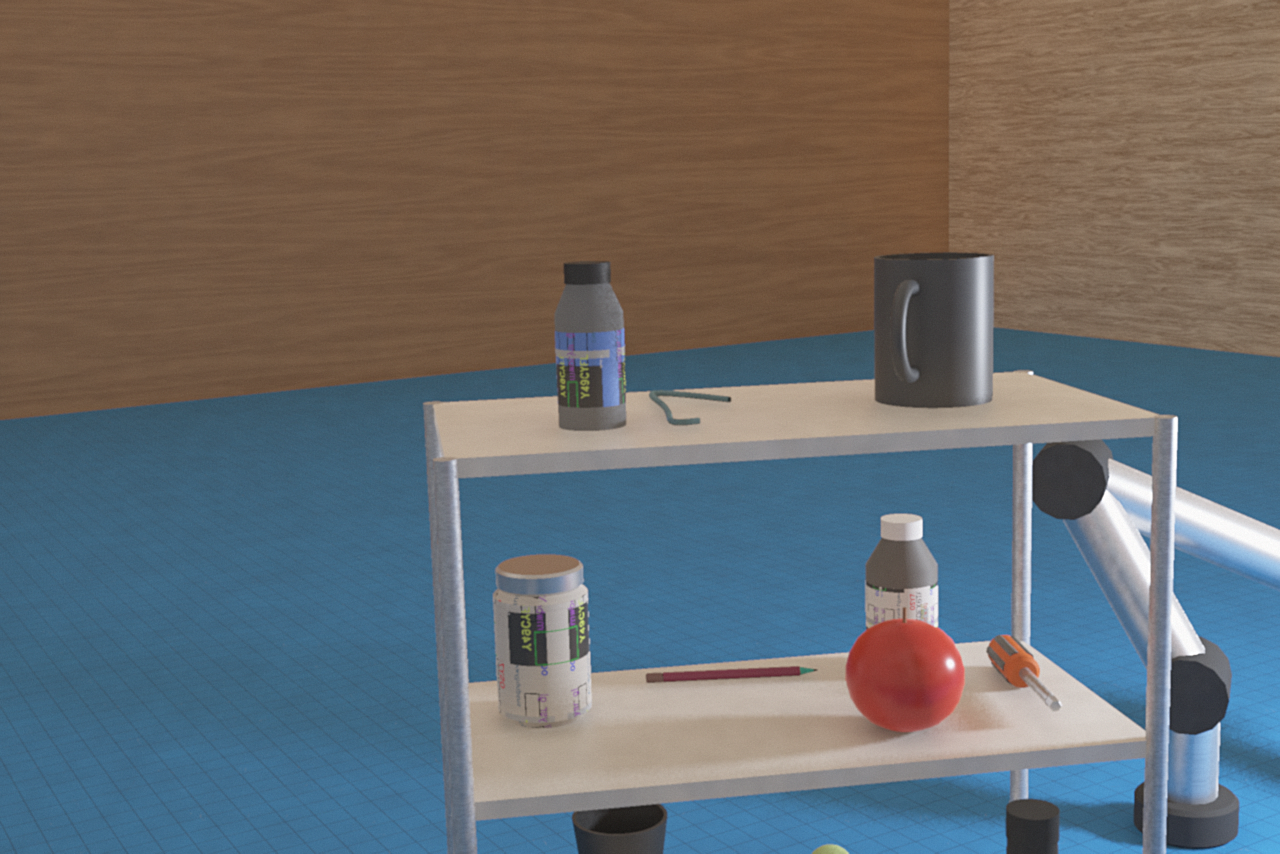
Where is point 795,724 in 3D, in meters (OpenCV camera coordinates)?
(0.105, 0.202, 1.065)

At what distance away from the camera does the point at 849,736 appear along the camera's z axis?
1040mm

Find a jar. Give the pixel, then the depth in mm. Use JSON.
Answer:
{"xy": [542, 641], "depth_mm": 1056}

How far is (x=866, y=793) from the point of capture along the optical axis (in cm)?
150.4

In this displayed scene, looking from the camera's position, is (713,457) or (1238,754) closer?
(713,457)

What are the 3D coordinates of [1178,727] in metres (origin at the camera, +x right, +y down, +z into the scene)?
(0.464, 0.259, 1.354)

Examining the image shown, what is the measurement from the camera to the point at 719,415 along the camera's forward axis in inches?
40.93

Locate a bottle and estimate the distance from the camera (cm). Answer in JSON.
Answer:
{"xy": [590, 350], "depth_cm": 98.5}

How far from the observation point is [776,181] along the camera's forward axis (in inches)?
203.14

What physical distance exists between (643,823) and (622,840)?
69 mm

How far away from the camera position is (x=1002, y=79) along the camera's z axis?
5.263 metres

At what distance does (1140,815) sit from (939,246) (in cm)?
432.5

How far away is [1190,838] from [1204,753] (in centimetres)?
7.4

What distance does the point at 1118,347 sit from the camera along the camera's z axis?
477.8cm

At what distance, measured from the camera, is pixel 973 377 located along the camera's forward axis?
1.043m

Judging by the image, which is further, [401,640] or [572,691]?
[401,640]

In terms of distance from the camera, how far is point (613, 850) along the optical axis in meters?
1.228

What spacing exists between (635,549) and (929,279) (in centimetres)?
148.9

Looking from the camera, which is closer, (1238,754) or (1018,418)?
(1018,418)
